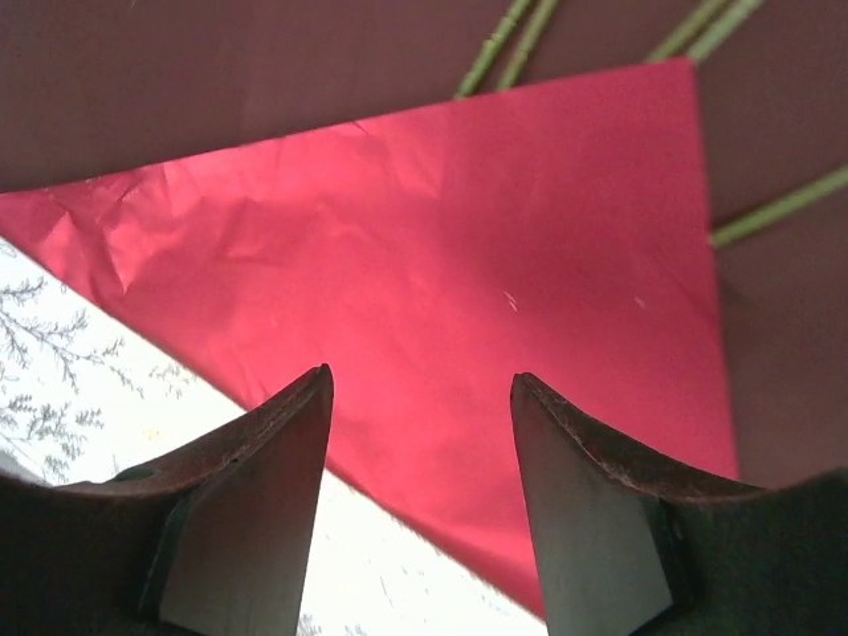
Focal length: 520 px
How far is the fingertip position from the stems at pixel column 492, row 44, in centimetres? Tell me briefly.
Measured from the fingertips, the stems at pixel column 492, row 44 is 16.3 centimetres away.
